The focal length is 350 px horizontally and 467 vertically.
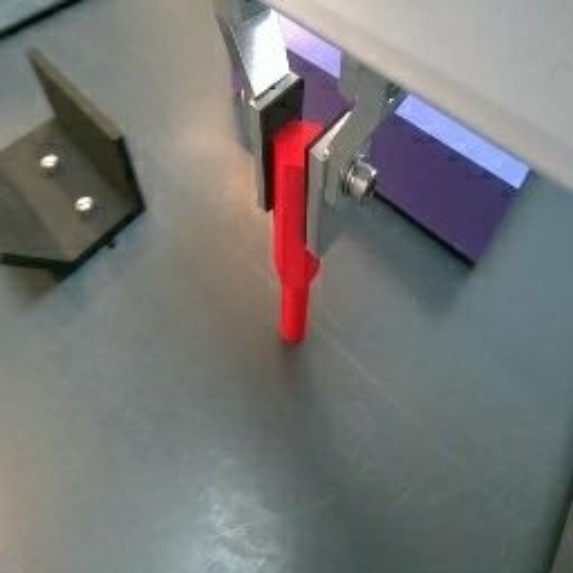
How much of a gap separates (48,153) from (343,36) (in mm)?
278

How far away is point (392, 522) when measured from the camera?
0.16 metres

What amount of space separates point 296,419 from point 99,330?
12.4cm

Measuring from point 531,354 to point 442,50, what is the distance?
0.19 metres

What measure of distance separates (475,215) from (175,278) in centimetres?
18.7

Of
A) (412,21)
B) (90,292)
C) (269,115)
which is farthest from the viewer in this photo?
(90,292)

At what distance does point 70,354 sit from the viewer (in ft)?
0.66

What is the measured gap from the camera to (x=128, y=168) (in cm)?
22.6

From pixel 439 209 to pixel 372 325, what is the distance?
0.240 ft

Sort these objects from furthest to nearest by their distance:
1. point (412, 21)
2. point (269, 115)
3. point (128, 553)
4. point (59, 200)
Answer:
point (59, 200) → point (128, 553) → point (269, 115) → point (412, 21)

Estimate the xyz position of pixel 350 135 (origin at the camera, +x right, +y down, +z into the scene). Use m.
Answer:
(0.021, -0.035, 0.106)

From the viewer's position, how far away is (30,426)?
0.18m

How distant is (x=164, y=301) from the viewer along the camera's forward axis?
0.712ft

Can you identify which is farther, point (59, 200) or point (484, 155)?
point (59, 200)

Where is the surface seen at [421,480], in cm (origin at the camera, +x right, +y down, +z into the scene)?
(7.0, 7.2, 17.1)

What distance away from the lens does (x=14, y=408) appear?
18.7 centimetres

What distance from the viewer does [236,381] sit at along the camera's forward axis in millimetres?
194

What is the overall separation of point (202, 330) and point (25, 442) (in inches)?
3.91

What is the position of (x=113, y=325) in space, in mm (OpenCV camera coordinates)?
(-101, 18, 209)

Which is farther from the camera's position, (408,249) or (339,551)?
(408,249)

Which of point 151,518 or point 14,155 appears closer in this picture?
point 151,518

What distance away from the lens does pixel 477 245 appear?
21.5cm

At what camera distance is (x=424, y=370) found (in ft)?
0.65
